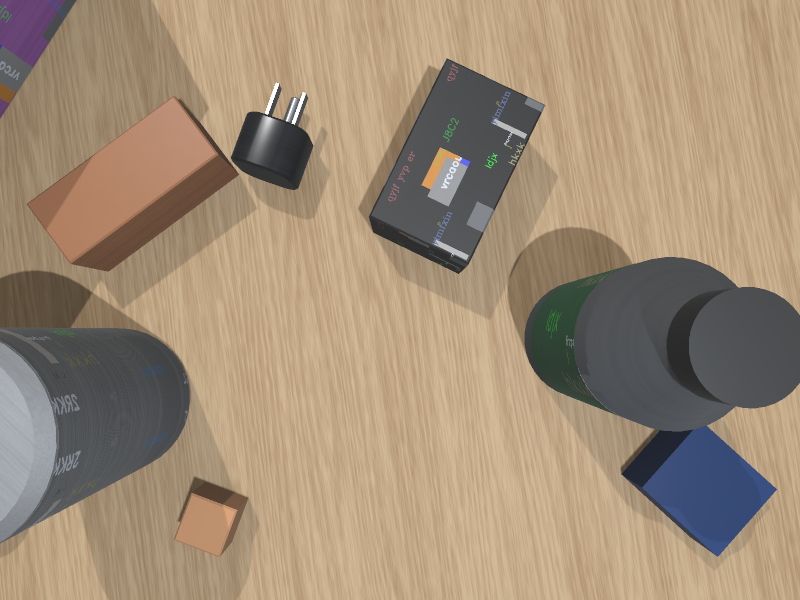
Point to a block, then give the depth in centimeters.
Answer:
[700, 485], 27.0 centimeters

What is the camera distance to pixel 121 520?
294 millimetres

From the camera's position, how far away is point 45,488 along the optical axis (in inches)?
7.03

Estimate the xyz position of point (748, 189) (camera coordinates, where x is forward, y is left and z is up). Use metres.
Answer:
(0.302, -0.167, 0.053)

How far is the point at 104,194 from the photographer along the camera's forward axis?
26.5cm

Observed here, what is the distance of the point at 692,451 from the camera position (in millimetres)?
271

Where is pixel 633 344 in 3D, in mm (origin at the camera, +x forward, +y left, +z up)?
(182, -68, -13)

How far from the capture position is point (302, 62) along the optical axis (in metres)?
0.305

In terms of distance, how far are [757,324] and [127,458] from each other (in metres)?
0.213

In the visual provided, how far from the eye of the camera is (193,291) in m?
0.300

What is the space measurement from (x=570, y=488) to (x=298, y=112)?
212 mm

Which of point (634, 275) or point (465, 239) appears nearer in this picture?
point (634, 275)

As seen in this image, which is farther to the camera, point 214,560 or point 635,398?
point 214,560

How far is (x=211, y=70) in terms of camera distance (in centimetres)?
30.5

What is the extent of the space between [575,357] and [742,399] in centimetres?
6.3

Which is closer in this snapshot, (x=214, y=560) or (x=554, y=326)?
(x=554, y=326)

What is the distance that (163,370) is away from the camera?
0.270m

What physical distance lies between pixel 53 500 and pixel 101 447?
0.076 ft
